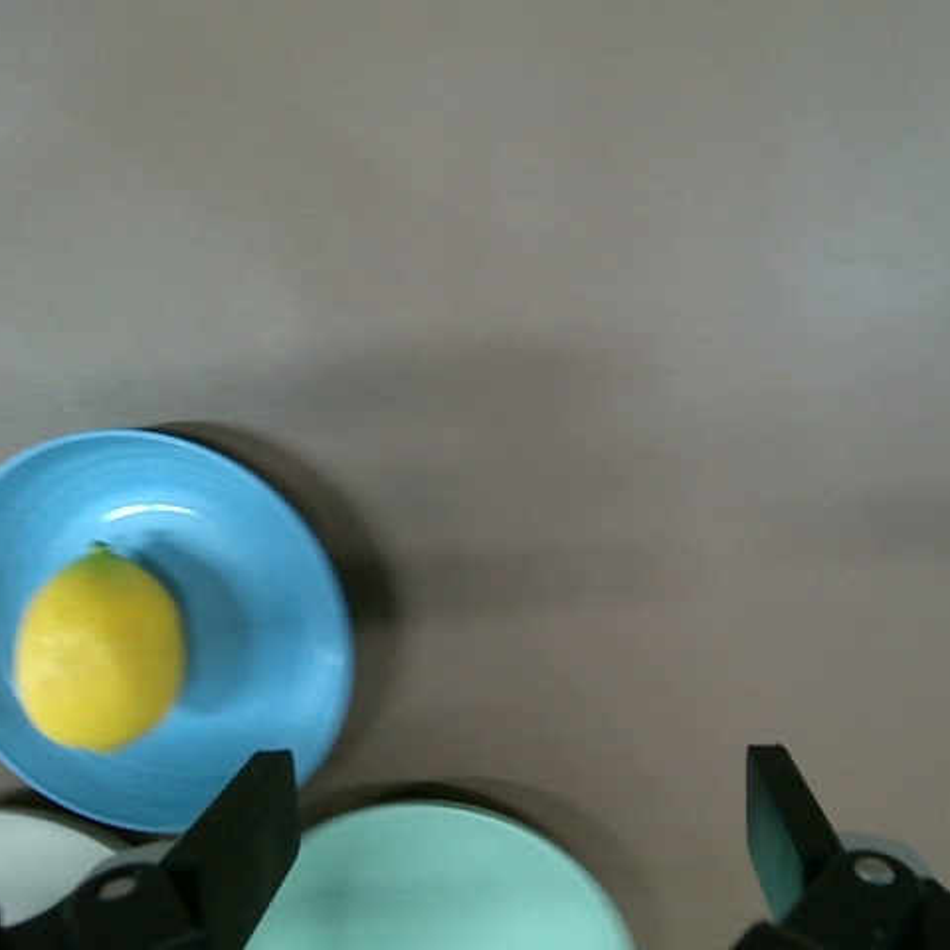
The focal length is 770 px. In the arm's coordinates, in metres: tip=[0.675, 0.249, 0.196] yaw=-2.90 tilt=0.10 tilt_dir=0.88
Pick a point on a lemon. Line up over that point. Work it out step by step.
Lemon: at (101, 654)
Spot straight below the gripper: (581, 531)
Gap right in the picture: about -0.194 m
Gap up in the picture: about -0.037 m
Picture right, in the arm's axes = (cos(yaw), sin(yaw)) = (cos(-2.90), sin(-2.90)) = (-0.971, -0.239)
Picture up, in the arm's axes = (-sin(yaw), cos(yaw)) = (0.239, -0.971)
Move = gap right * picture right + gap up * picture up = -0.194 * (-0.971, -0.239) + (-0.037) * (0.239, -0.971) = (0.180, 0.082) m
Goal = tip + move = (0.675, 0.249) + (0.180, 0.082) = (0.855, 0.331) m
Distance to move = sqrt(0.180^2 + 0.082^2) = 0.198 m
Lined up to begin with (within 0.02 m)? 0.198 >= 0.02, so no
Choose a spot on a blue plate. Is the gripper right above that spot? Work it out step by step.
Blue plate: at (171, 503)
Spot straight below the gripper: (581, 531)
Gap right in the picture: about -0.188 m
Gap up in the picture: about 0.016 m
Picture right, in the arm's axes = (cos(yaw), sin(yaw)) = (cos(-2.90), sin(-2.90)) = (-0.971, -0.239)
Picture up, in the arm's axes = (-sin(yaw), cos(yaw)) = (0.239, -0.971)
Move = gap right * picture right + gap up * picture up = -0.188 * (-0.971, -0.239) + 0.016 * (0.239, -0.971) = (0.186, 0.029) m
Goal = tip + move = (0.675, 0.249) + (0.186, 0.029) = (0.861, 0.278) m
Distance to move = sqrt(0.186^2 + 0.029^2) = 0.188 m
Lined up (within 0.02 m)? 0.188 >= 0.02, so no
